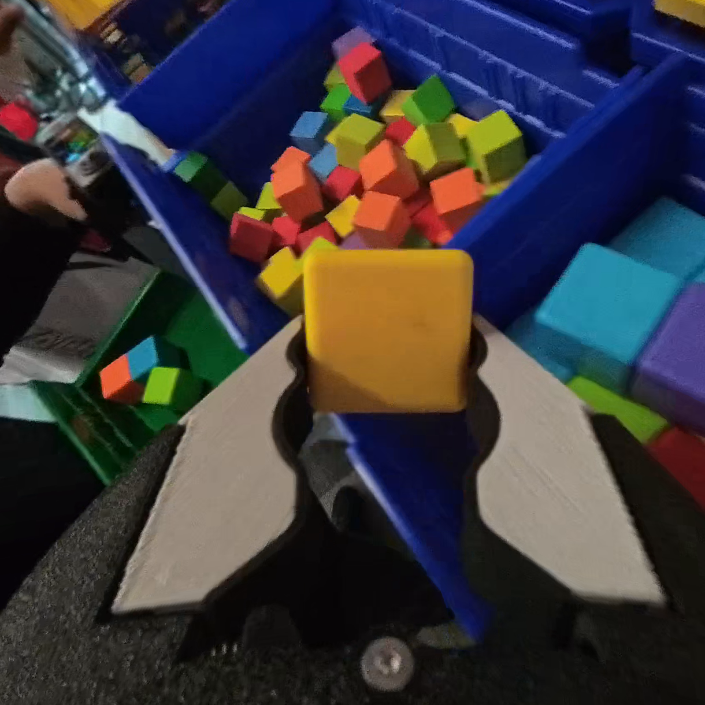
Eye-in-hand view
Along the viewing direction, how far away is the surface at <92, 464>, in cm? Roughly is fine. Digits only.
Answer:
46
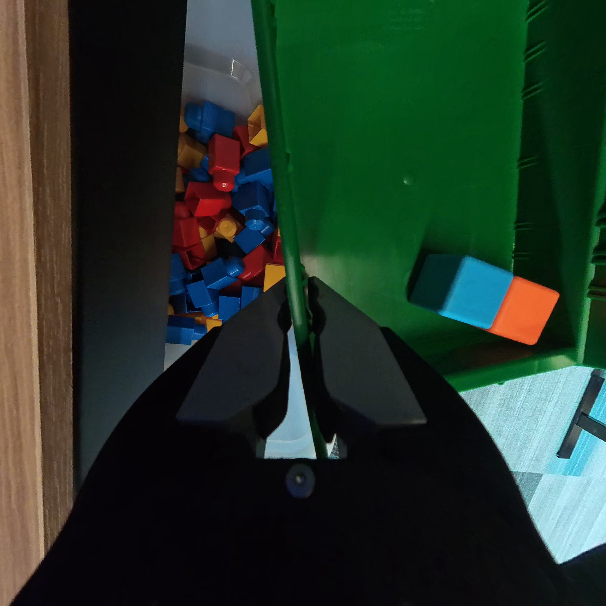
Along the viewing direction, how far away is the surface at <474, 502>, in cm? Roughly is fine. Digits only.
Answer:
5
